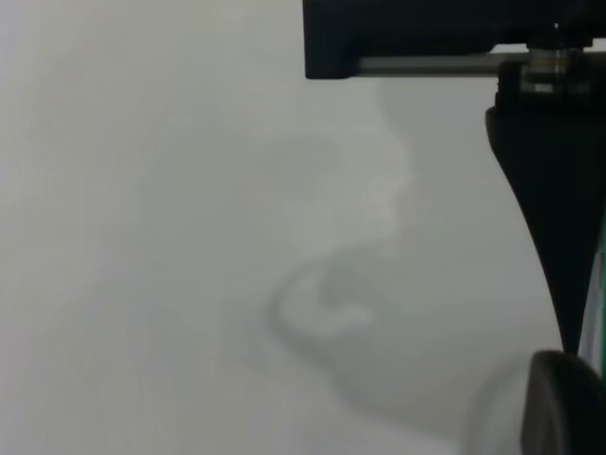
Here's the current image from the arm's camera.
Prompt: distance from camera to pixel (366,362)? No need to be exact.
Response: roughly 0.29 m

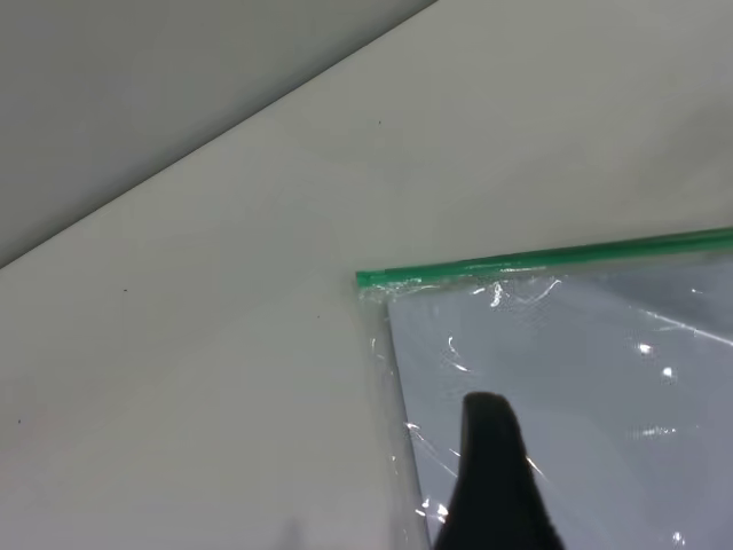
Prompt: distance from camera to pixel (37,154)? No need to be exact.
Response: roughly 0.43 m

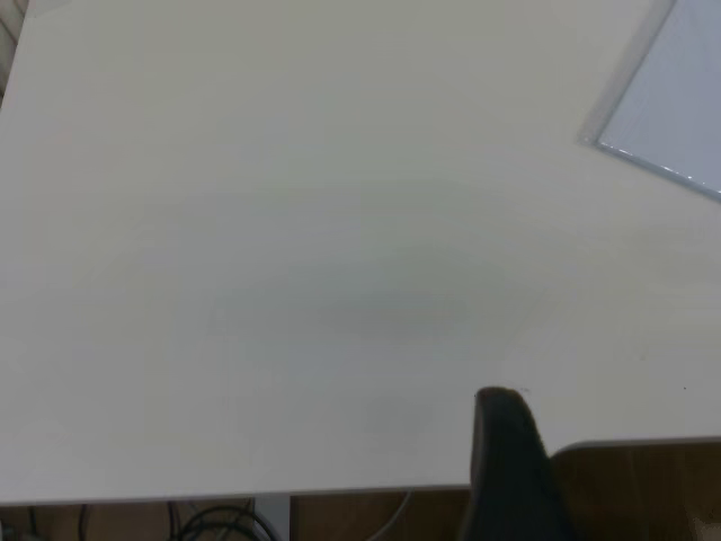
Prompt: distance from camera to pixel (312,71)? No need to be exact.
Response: roughly 0.60 m

